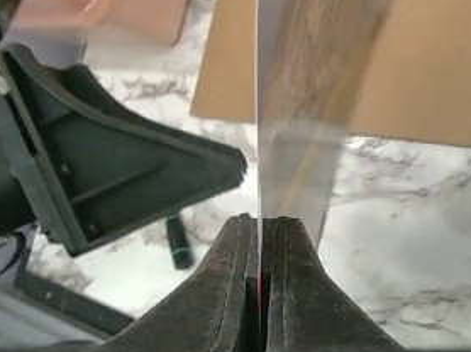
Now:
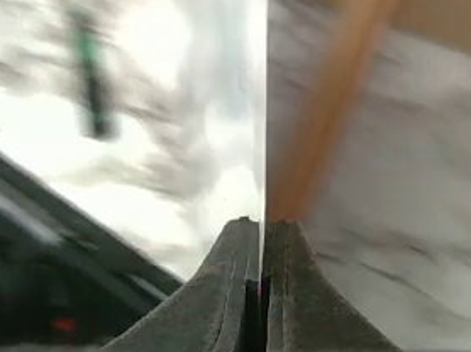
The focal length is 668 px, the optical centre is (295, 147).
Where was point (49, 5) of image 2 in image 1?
hidden
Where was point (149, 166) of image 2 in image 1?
hidden
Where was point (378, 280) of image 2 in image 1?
[419, 330]
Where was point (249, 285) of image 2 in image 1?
on the gripper
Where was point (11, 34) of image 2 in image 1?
hidden
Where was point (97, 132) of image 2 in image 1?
[181, 263]
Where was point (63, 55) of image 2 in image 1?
hidden
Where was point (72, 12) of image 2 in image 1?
hidden
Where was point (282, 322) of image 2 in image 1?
on the gripper
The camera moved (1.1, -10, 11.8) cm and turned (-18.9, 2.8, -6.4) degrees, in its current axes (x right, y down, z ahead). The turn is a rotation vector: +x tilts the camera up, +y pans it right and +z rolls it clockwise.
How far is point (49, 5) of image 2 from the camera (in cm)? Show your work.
In image 1: hidden, so can't triangulate
Depth by eye ≈ 52.7 cm
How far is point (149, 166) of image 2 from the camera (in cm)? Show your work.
In image 1: hidden, so can't triangulate
Depth by eye ≈ 47.3 cm
